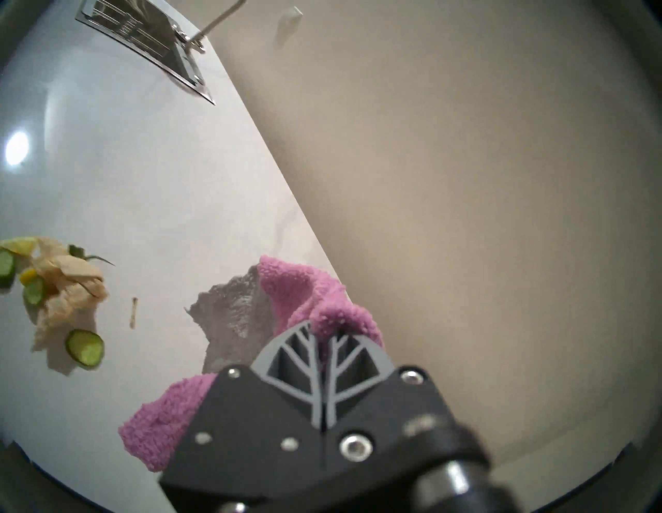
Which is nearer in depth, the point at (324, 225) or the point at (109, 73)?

point at (109, 73)

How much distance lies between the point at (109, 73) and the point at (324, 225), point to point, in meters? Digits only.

0.784

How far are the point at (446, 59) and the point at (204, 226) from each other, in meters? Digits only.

1.036

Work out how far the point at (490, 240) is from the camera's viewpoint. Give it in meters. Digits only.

0.818

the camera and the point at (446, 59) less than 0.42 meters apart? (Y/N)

N.

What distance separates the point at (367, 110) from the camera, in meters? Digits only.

0.921

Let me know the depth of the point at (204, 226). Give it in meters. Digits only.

0.367

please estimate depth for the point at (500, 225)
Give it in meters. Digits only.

0.806

